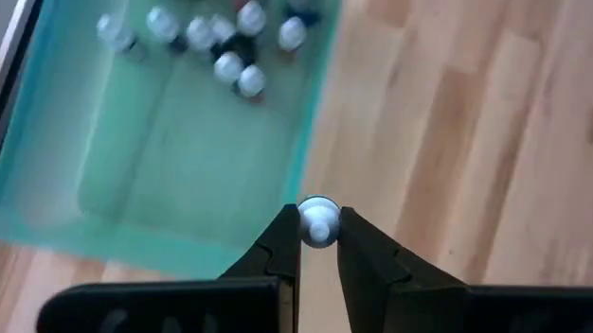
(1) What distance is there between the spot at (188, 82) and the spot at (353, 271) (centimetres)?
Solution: Looks like 23.2 cm.
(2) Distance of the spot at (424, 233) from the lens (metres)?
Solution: Roughly 0.261 m.
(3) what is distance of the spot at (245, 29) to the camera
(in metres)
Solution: It's about 0.232 m away.
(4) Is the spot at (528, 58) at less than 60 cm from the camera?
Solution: yes
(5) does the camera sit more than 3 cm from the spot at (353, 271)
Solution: yes
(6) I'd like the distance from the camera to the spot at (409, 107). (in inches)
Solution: It's 10.5 in away.
